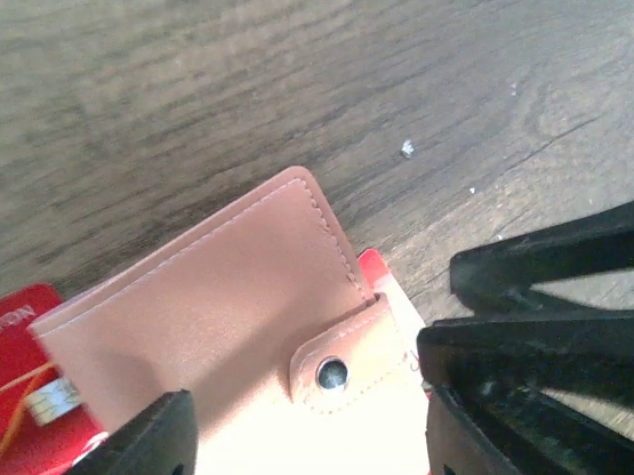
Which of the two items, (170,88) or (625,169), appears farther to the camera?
(625,169)

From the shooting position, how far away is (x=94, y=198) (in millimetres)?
110

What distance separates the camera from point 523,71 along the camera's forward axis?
7.35 inches

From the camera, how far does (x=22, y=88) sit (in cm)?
10.2

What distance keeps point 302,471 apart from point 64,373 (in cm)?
6.8

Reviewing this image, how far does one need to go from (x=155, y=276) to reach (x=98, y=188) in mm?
26

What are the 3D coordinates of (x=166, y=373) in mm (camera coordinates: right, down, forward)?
(-37, 34, 108)

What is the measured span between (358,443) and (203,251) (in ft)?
0.236

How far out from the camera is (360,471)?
132 mm

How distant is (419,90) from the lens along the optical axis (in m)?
0.160

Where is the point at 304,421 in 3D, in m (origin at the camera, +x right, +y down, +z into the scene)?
(-0.004, 0.051, 0.122)

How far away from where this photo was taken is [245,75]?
0.421ft

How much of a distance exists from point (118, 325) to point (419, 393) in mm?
90

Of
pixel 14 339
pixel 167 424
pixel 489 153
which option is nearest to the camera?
pixel 167 424

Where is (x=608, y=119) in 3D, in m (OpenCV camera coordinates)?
(0.140, -0.057, 0.218)

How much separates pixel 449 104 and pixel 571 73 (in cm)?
7.8

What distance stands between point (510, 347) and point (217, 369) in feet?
0.233

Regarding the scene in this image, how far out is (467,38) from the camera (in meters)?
0.171

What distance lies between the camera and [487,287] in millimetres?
113

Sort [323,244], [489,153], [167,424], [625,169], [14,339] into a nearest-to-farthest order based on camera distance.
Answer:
[167,424], [14,339], [323,244], [489,153], [625,169]

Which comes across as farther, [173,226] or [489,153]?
[489,153]

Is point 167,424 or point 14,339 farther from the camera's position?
point 14,339

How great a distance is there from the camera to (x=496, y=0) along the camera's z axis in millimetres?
178
